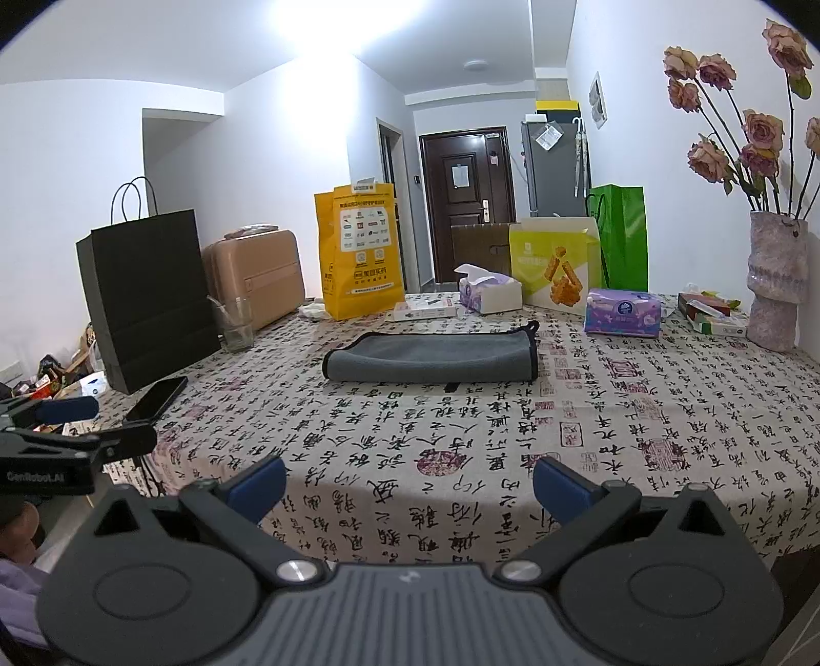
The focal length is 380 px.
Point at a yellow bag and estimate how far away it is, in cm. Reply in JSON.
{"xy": [360, 264], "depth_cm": 82.8}
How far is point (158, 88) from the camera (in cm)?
203.9
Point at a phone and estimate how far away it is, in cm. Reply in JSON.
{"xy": [152, 406], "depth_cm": 50.1}
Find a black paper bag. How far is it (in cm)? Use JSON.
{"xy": [141, 269], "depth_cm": 57.6}
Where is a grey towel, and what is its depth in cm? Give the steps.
Location: (377, 357)
Opposite edges: (325, 357), (536, 350)
Size in the image = √((536 − 325)² + (357 − 350)²) = 211 px
Real size ≈ 28.7 cm
Depth = focal length × real size / size in the image = 380 × 28.7 / 211 = 51.7 cm
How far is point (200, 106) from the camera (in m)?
2.58
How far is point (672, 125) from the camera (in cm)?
91.7
